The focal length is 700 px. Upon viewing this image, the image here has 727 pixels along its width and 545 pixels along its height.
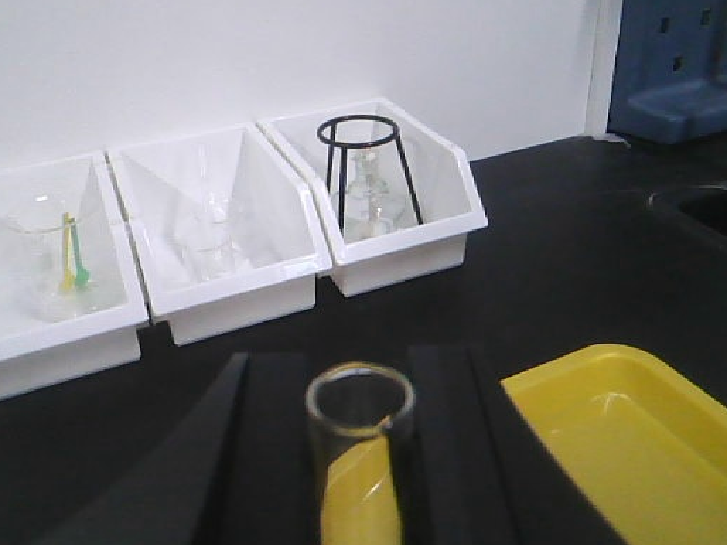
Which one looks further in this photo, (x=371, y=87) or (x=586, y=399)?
(x=371, y=87)

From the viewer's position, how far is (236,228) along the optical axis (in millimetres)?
757

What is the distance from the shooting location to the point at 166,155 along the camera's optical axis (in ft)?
2.385

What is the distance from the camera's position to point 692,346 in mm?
585

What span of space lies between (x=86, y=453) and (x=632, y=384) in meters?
0.403

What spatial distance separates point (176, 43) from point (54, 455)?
1.318ft

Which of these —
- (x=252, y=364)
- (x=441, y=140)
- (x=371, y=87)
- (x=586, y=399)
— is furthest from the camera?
(x=371, y=87)

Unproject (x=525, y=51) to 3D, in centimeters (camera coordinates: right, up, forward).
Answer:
(20.3, 27.7, 86.1)

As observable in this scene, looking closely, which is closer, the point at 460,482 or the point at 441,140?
the point at 460,482

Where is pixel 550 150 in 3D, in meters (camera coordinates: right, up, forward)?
(0.249, 0.162, 0.921)

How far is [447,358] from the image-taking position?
0.106 meters

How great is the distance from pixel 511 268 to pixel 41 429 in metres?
0.438

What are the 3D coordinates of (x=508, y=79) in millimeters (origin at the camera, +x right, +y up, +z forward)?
(184, 244, 872)

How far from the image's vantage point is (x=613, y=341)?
1.945 feet

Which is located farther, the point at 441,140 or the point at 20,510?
the point at 441,140

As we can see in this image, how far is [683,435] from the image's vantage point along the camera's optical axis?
1.626ft

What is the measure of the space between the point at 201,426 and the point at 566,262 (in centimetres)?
64.6

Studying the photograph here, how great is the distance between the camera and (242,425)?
9.5 centimetres

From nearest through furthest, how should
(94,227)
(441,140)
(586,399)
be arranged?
(586,399), (94,227), (441,140)

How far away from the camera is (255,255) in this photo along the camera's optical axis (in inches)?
28.42

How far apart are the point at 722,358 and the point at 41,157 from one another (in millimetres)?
645

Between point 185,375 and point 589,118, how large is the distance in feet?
2.163

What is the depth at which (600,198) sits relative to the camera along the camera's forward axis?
80.4 centimetres
